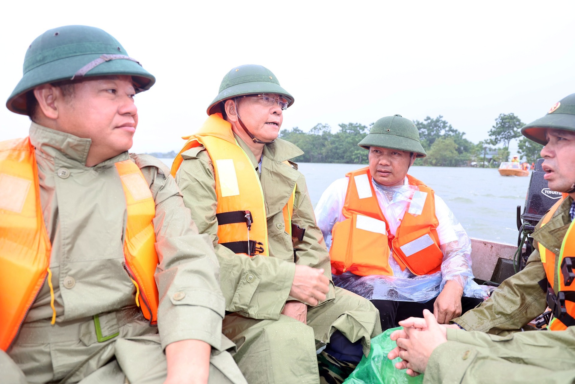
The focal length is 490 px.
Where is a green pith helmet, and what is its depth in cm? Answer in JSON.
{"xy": [75, 61], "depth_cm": 118.7}
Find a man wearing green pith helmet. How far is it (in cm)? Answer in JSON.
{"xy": [396, 234], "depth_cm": 214.8}
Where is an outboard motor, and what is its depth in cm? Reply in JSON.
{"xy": [533, 211], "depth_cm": 227.5}
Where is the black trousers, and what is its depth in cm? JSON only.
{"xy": [413, 310], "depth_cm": 200.0}
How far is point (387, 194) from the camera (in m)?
2.25
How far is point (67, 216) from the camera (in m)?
1.18
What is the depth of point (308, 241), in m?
1.81
